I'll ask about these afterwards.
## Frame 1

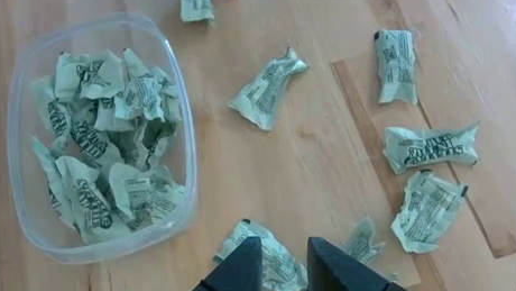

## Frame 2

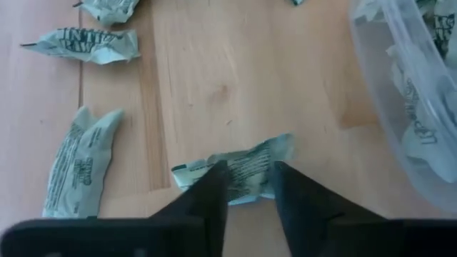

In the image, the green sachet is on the left.
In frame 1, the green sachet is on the right.
